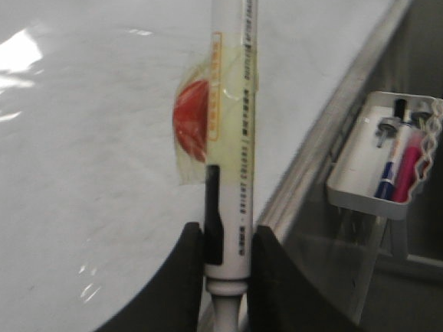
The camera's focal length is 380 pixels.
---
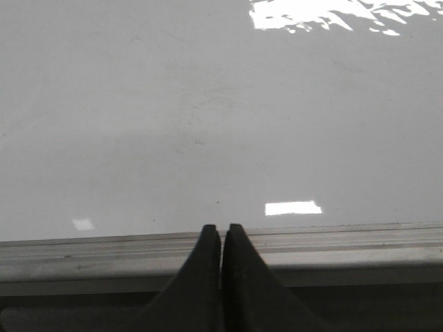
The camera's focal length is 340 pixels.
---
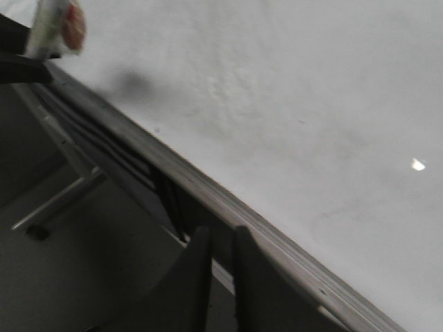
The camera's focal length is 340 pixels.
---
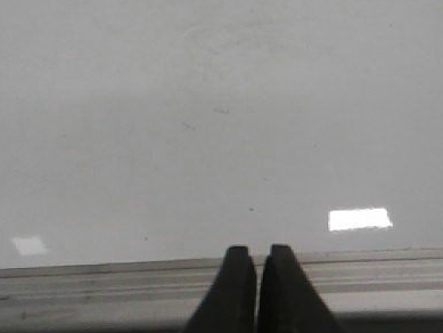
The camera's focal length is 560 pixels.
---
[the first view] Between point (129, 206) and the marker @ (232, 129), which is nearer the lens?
the marker @ (232, 129)

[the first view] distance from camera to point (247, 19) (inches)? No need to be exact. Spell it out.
four inches

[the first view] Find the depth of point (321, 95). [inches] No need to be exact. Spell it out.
eleven inches

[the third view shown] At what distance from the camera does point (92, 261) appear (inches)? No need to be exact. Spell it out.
forty-five inches

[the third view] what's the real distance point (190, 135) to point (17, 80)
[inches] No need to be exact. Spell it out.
five inches

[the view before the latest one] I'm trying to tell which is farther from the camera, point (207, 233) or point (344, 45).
point (344, 45)

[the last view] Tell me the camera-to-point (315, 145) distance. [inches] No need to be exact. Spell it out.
seven inches

